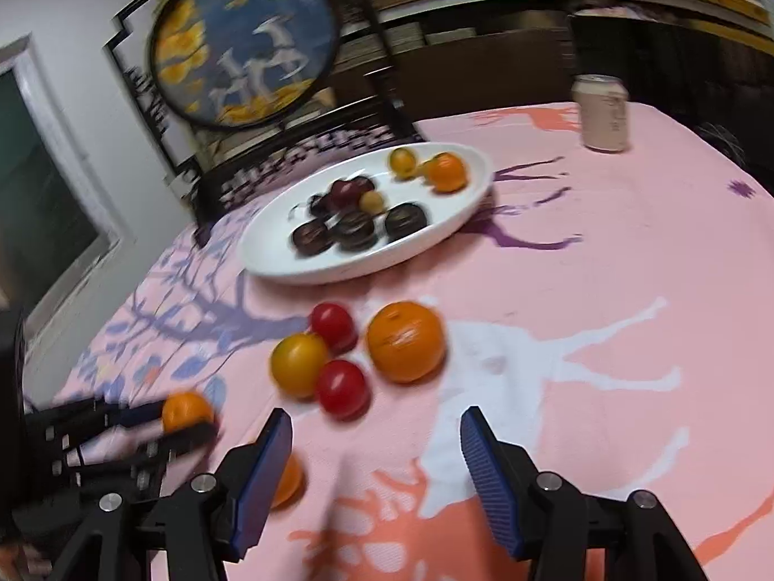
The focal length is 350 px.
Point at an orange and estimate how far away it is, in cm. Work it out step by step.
Location: (406, 342)
Endpoints: (397, 302), (415, 383)
Size in pixels = sqrt((415 - 397)**2 + (383 - 302)**2) = 83 px
Physical size ~ 4.4 cm
Depth = focal length * physical size / size in pixels = 350 * 4.4 / 83 = 18.6 cm
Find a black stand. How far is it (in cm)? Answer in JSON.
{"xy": [245, 45], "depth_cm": 36.1}
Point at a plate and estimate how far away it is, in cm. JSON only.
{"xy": [276, 254], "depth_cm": 33.5}
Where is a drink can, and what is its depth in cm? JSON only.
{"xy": [604, 113], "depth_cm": 27.1}
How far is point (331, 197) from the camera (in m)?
0.33
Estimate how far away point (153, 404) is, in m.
0.20
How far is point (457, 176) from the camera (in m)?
0.29
